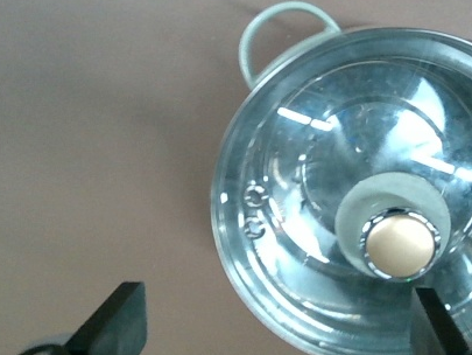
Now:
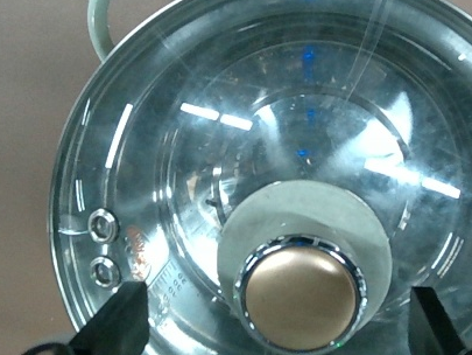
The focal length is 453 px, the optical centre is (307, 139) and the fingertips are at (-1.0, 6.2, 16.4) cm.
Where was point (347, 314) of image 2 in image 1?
[429, 256]
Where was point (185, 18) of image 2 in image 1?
[310, 58]
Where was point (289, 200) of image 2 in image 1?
[388, 184]
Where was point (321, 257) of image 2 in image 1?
[412, 221]
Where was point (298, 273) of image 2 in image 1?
[400, 231]
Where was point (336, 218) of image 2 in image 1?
[417, 197]
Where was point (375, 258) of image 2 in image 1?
[441, 224]
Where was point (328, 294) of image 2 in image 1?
[418, 244]
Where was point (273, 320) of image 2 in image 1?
[384, 260]
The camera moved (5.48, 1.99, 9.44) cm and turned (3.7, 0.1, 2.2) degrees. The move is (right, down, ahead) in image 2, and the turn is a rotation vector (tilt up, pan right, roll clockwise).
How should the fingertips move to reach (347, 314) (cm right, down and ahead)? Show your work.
Same point in image 1: (429, 256)
Lens distortion: small
Without the rotation = (429, 256) rotated by (-3.7, -0.1, -2.2) degrees = (435, 283)
Disparity in x = 435 − 347 = 88 px
Pixels from centre = 435 − 307 = 128 px
Depth = (focal length × move right − pixels from centre × move ahead) ÷ disparity = (453 × 5.48 − 128 × 9.44) ÷ 88 = (2482.44 − 1208.32) ÷ 88 = 1274.12 ÷ 88 = 14.5 cm
Right of the camera = (x − centre x) × depth ÷ focal length = (347 − 307) × 14.5 ÷ 453 = 1.3 cm
Down from the camera = (y − centre y) × depth ÷ focal length = (314 − 139) × 14.5 ÷ 453 = 5.6 cm
Offset = (right, down, depth) − fingertips = (1.3, 5.6, 14.5) − (-1.0, 6.2, 16.4) = (2.3, -0.6, -1.9) cm
Would the fingertips close on that exact spot? maybe
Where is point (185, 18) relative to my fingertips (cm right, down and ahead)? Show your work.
Same point in image 1: (310, 58)
Lens distortion: small
Without the rotation = (310, 58) rotated by (-3.7, -0.1, -2.2) degrees = (307, 88)
Disparity in x = 307 − 185 = 122 px
Pixels from centre = 307 − 307 = 0 px
Depth = (focal length × move right − pixels from centre × move ahead) ÷ disparity = (453 × 5.48 − 0 × 9.44) ÷ 122 = (2482.44 − 0) ÷ 122 = 2482.44 ÷ 122 = 20.3 cm
Right of the camera = (x − centre x) × depth ÷ focal length = (185 − 307) × 20.3 ÷ 453 = -5.5 cm
Down from the camera = (y − centre y) × depth ÷ focal length = (18 − 139) × 20.3 ÷ 453 = -5.4 cm
Offset = (right, down, depth) − fingertips = (-5.5, -5.4, 20.3) − (-1.0, 6.2, 16.4) = (-4.5, -11.6, 3.9) cm
Would the fingertips close on that exact spot? no
